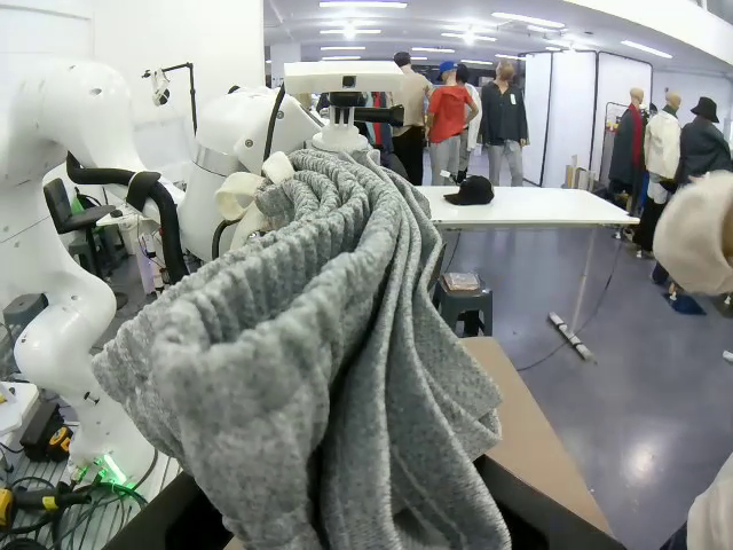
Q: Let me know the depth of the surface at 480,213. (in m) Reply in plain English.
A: Around 1.76 metres.
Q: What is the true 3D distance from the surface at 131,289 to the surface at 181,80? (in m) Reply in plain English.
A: About 1.68 metres, straight-line.
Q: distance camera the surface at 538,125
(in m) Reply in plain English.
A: The depth is 5.30 metres.
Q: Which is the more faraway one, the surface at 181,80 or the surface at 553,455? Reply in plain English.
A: The surface at 181,80, by depth.
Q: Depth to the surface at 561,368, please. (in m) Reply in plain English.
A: The depth is 2.06 metres.
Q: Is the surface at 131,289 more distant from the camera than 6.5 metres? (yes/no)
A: No.
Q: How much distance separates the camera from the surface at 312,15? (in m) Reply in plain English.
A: 4.64 metres, roughly.
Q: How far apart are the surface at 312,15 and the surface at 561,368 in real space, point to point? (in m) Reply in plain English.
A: Somewhere around 5.09 metres.
